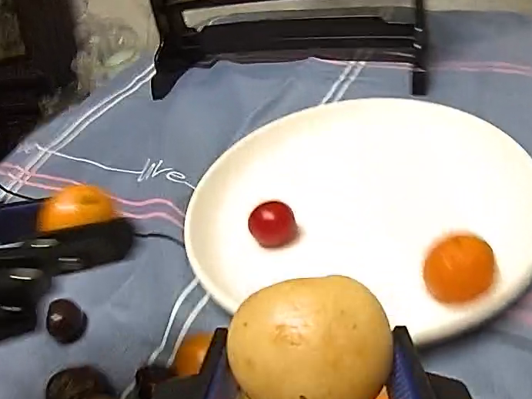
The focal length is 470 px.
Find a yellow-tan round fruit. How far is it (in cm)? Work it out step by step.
Position in the image: (309, 350)
Endpoints: (228, 361), (392, 346)
Size in the image = √((392 - 228)² + (361 - 346)²) = 165 px
True size ≈ 3.6 cm
Depth = focal length × true size / size in the image = 470 × 3.6 / 165 = 10.3 cm
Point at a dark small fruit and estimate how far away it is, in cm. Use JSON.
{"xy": [65, 319], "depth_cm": 29.1}
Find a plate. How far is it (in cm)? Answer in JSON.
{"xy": [396, 149], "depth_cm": 39.2}
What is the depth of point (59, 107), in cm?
136.8
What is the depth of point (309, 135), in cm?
40.9
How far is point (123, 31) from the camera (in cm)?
144.2
